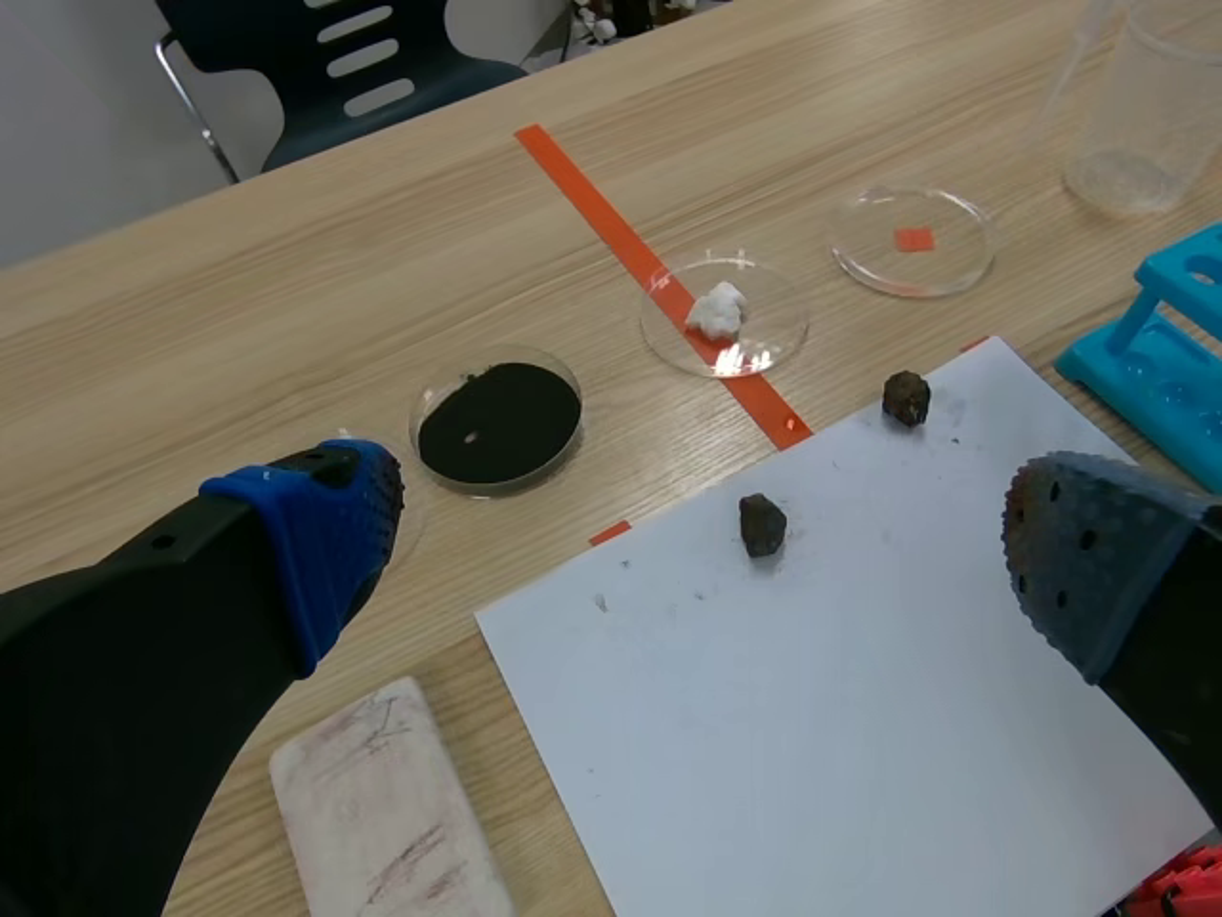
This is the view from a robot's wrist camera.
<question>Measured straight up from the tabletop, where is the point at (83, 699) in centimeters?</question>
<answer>24.5</answer>
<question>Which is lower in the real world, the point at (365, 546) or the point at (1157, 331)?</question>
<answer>point at (1157, 331)</answer>
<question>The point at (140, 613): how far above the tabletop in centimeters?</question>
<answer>24.4</answer>
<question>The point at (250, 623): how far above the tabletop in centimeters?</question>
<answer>22.8</answer>
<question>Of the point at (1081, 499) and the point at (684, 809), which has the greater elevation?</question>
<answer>point at (1081, 499)</answer>
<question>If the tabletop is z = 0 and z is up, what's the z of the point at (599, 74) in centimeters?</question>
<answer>0.0</answer>
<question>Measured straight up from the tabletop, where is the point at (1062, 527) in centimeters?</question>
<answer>22.0</answer>
